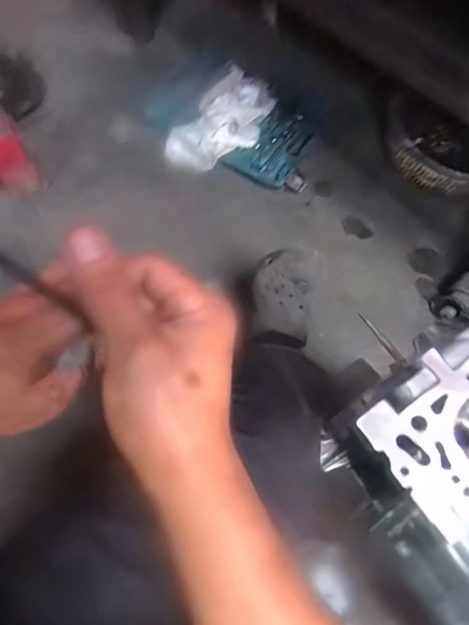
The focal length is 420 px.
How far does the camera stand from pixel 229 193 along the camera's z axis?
0.920 meters

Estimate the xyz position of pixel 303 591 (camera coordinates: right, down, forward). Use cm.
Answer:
(2.9, 11.7, 17.4)

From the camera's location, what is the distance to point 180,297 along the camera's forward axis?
0.205 meters

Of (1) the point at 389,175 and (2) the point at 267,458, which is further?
(1) the point at 389,175

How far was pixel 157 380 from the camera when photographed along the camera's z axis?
0.179 metres

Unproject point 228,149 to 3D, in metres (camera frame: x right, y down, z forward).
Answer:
(-0.014, -0.352, 0.898)

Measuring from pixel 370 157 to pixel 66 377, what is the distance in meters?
0.882

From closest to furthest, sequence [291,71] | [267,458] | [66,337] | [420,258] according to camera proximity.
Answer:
[66,337] → [267,458] → [420,258] → [291,71]

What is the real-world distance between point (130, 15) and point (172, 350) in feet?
4.219

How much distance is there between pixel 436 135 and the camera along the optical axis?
879 mm

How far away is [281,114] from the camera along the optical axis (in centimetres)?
93.9

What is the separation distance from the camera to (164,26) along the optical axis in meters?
1.046

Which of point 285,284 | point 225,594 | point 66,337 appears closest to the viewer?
point 225,594

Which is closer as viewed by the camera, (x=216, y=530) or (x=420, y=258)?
(x=216, y=530)

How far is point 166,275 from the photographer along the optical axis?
8.17 inches

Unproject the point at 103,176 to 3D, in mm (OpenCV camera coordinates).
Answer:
(-300, -312, 955)

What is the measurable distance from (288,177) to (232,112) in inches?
7.00

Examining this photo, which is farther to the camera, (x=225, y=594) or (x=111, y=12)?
(x=111, y=12)

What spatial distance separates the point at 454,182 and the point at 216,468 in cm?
83.8

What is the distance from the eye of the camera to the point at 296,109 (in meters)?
0.960

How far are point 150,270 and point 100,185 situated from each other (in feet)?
2.724

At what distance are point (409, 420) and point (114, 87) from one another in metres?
1.092

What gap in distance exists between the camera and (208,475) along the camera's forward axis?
0.182 m
